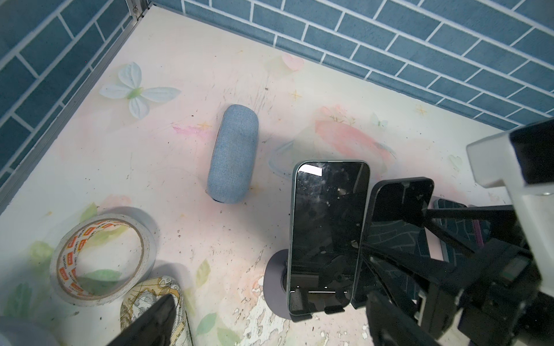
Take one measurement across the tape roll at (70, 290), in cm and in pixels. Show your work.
Real size ≈ 9.2 cm
Edge pixels: (76, 226), (125, 292)
Apparent size = √((125 − 76)² + (292 − 226)²) = 82 px
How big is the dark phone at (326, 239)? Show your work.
Real size ≈ 14.2 cm
Edge pixels: (322, 311), (332, 161)
Apparent size = √((332 − 322)² + (311 − 161)²) = 150 px
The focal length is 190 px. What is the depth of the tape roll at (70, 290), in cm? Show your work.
Depth = focal length × real size / apparent size = 190 × 9.2 / 82 = 21.3 cm
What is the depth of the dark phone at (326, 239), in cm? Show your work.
Depth = focal length × real size / apparent size = 190 × 14.2 / 150 = 18.0 cm
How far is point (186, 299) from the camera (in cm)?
23.8
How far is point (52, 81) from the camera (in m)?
0.315
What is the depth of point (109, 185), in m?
0.267
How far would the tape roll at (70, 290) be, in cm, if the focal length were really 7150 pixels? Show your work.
Depth = focal length × real size / apparent size = 7150 × 9.2 / 82 = 802.2 cm
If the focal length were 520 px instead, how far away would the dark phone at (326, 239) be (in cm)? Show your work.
Depth = focal length × real size / apparent size = 520 × 14.2 / 150 = 49.2 cm
